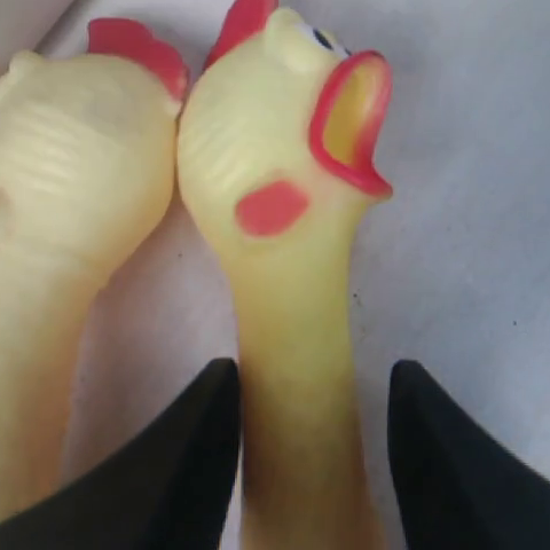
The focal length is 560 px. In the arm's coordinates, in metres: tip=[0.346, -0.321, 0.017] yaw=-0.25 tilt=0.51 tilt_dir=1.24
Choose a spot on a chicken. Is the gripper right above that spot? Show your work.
Chicken: at (283, 115)
Spot straight below the gripper: (319, 399)
Offset right in the image ~ -0.009 m
Offset up in the image ~ 0.060 m
Image right, in the arm's axes = (cos(yaw), sin(yaw)) = (cos(-0.25), sin(-0.25)) = (0.969, -0.247)
Image up, in the arm's axes = (-sin(yaw), cos(yaw)) = (0.247, 0.969)
Move = offset right * image right + offset up * image up = -0.009 * (0.969, -0.247) + 0.060 * (0.247, 0.969) = (0.006, 0.060) m
New position = tip + move = (0.346, -0.321) + (0.006, 0.060) = (0.352, -0.261) m
Distance to move = sqrt(0.006**2 + 0.060**2) = 0.060 m
Lined up (within 0.02 m)? 0.060 >= 0.02, so no
